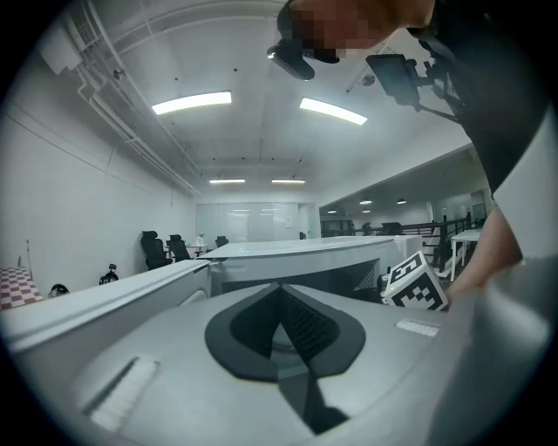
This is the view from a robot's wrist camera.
| distant one of the surface at (391, 256), the surface at (294, 101) | surface at (294, 101) |
| nearer the camera, the surface at (177, 219) or the surface at (160, 232) | surface at (160, 232) |
| the surface at (353, 173) ↔ the surface at (294, 101) distance (metres) | 3.02 |
| the surface at (255, 125) range from camera (metres) | 3.11 |
| the surface at (391, 256)–the surface at (177, 219) distance (metres) | 5.74 |
| the surface at (353, 173) depth estimate (metres) | 4.08 |
| the surface at (209, 134) / the surface at (255, 125) distance (metres) | 1.38 |
